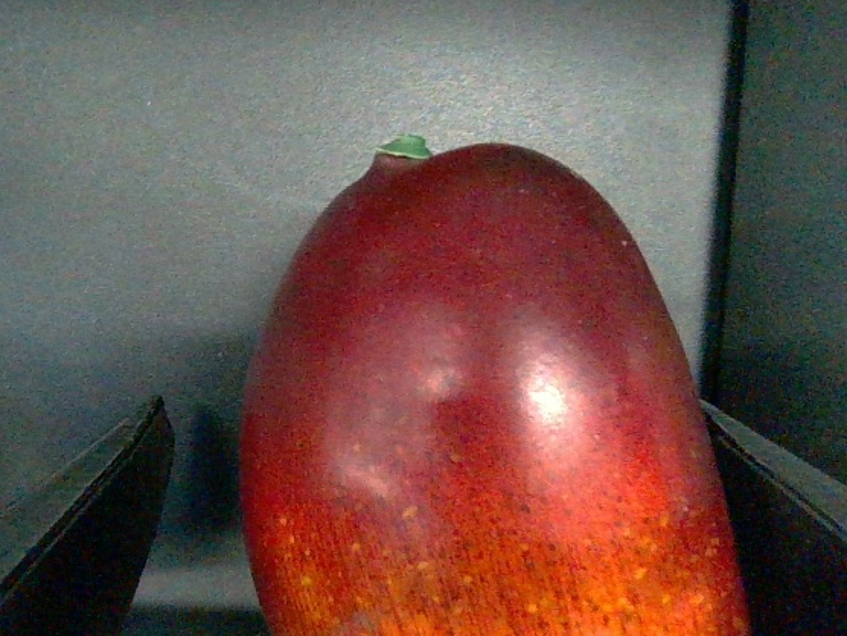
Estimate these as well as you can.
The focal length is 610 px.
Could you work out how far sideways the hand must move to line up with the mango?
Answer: Right: 5 millimeters.
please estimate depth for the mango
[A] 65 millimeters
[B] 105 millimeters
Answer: [A]
